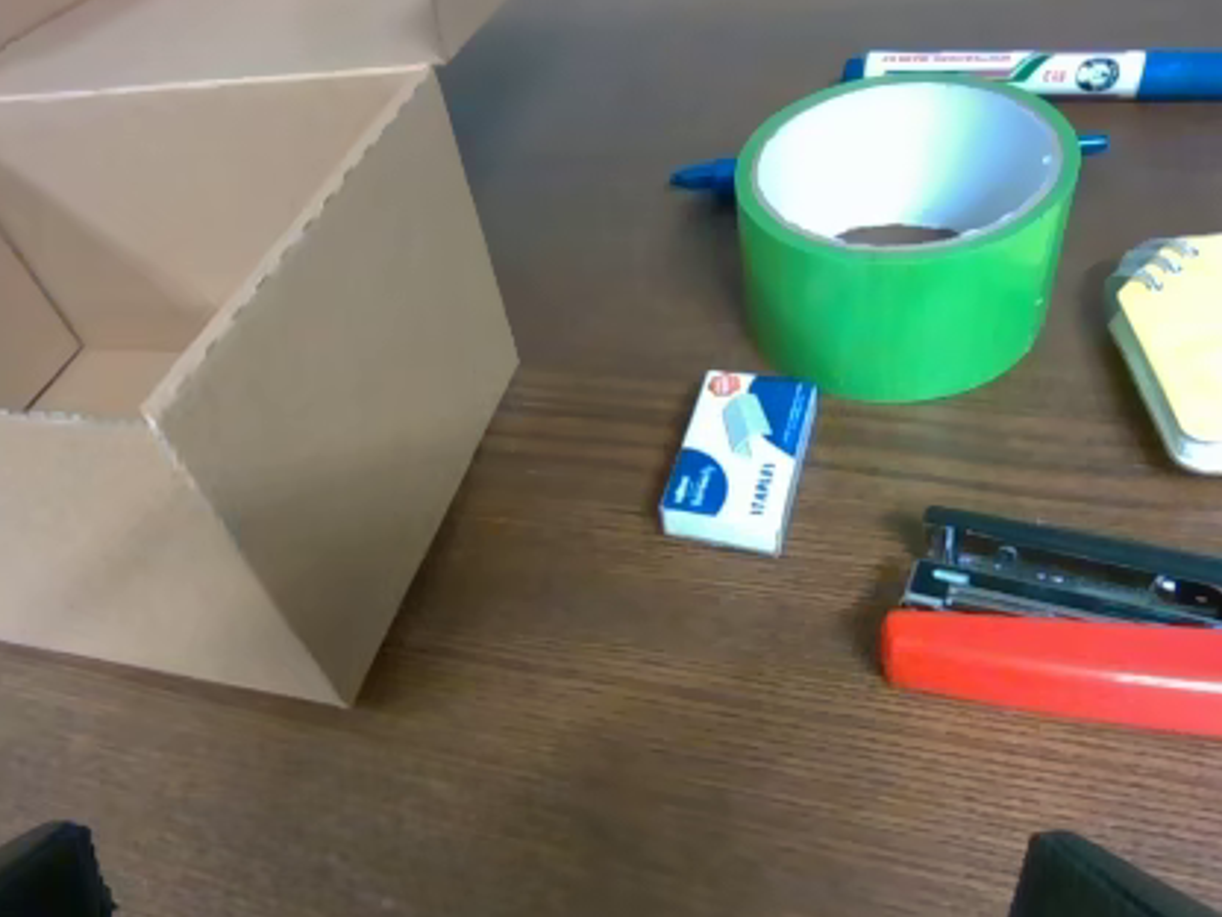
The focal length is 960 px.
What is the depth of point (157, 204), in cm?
30.8
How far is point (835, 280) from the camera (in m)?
0.249
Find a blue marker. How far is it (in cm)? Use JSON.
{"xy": [1061, 69], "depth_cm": 33.4}
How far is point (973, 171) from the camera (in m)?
0.290
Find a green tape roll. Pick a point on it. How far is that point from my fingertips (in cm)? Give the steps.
Where the fingertips would meet: pixel (559, 870), depth: about 9.5 cm
Green tape roll: pixel (894, 318), depth: about 25.1 cm
Forward = object depth - fingertip depth = 25.1 - 9.5 = 15.6 cm
Right of the fingertips: about 8.8 cm
Down from the fingertips: about -8.8 cm
Total distance = sqrt(forward^2 + right^2 + down^2) = sqrt(15.6^2 + 8.8^2 + (-8.8)^2) = 20.0 cm
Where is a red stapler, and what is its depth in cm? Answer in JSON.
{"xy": [1173, 656], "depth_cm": 19.1}
